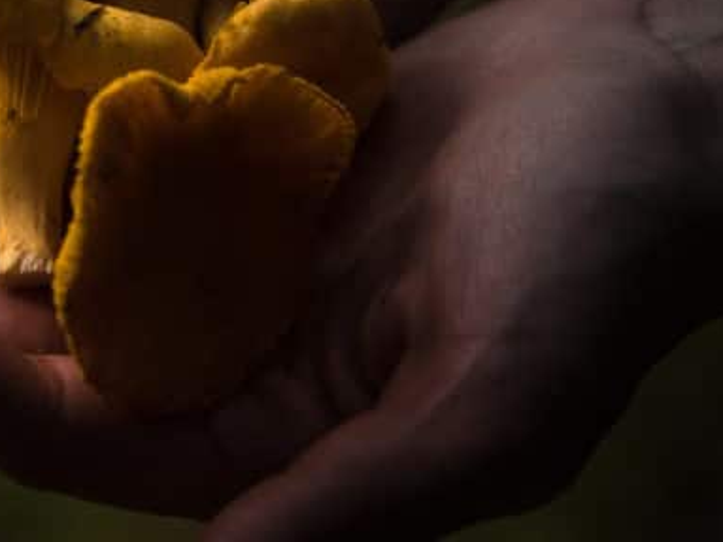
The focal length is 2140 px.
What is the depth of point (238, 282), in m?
0.383
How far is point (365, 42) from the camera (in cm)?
41.0
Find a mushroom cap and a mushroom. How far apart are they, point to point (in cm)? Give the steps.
Mushroom cap: at (193, 229), depth ≈ 38.1 cm
Mushroom: at (21, 57), depth ≈ 41.1 cm
Gap in the image plane ≈ 4.4 cm
Depth gap = 41.1 − 38.1 = 3.0 cm
Straight-line distance = √(gap in the image plane² + depth gap²) = √(4.4² + 3.0²) = 5.3 cm
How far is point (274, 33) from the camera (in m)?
0.399
